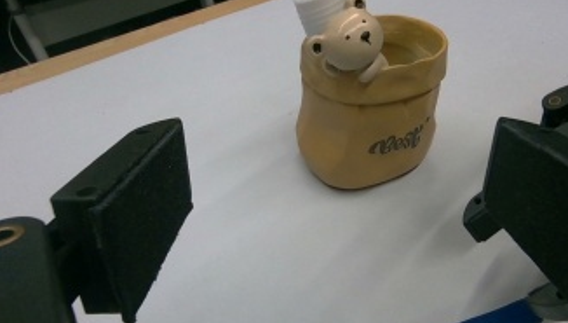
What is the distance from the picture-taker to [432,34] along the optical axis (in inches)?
8.07

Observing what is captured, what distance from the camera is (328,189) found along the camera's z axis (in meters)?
0.23

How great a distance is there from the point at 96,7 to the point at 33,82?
1.47m

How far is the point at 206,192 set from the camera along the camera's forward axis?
0.775ft

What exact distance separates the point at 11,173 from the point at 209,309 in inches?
7.25

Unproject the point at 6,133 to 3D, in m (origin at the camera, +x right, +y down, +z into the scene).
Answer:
(-0.212, -0.021, 0.305)

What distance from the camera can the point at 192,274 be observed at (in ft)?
0.63

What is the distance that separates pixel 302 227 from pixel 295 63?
7.63 inches

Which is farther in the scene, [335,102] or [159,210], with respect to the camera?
[335,102]

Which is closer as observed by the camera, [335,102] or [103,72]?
[335,102]

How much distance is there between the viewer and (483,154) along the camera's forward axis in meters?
0.24

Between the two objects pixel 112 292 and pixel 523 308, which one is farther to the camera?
pixel 523 308

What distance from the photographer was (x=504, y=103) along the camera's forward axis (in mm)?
277

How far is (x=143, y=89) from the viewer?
1.117ft

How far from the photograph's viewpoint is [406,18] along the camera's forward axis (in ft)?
0.72

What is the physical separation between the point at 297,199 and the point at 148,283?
5.73 inches

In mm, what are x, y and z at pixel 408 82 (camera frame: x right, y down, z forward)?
(62, -39, 182)

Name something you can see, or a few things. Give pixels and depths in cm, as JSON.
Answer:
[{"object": "bear pot", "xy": [370, 112], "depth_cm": 18.8}]
